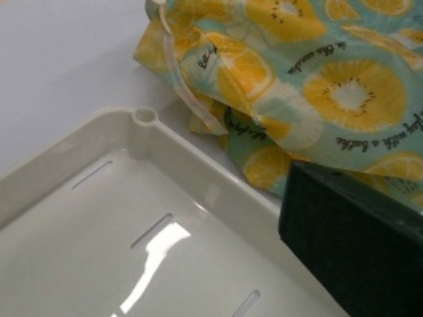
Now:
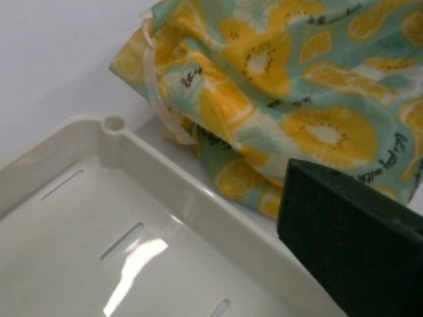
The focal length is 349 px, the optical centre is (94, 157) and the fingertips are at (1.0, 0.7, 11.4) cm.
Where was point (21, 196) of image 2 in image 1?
[52, 184]
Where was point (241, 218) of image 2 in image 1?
[272, 207]
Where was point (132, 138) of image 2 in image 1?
[162, 129]
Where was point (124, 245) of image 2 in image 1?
[150, 237]
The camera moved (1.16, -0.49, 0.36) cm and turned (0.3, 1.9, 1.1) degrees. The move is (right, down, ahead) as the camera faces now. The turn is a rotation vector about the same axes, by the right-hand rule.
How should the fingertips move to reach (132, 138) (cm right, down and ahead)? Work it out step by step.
In image 1: (162, 129)
Lens distortion: small
Corrected for the turn = (162, 129) rotated by (-0.3, -1.9, -1.1) degrees = (150, 130)
Disparity in x = 150 - 132 = 18 px
Pixels from centre = 150 - 94 = 56 px
Depth = (focal length * move right - pixels from centre * move ahead) / disparity = (349 * 1.16 - 56 * 0.36) / 18 = (404.84 - 20.16) / 18 = 384.68 / 18 = 21.4 cm
Right of the camera = (x - centre x) * depth / focal length = (132 - 94) * 21.4 / 349 = 2.3 cm
Down from the camera = (y - centre y) * depth / focal length = (138 - 157) * 21.4 / 349 = -1.2 cm
Offset = (right, down, depth) - fingertips = (2.3, -1.2, 21.4) - (1.0, 0.7, 11.4) = (1.3, -1.9, 10.0) cm
Between the fingers? no
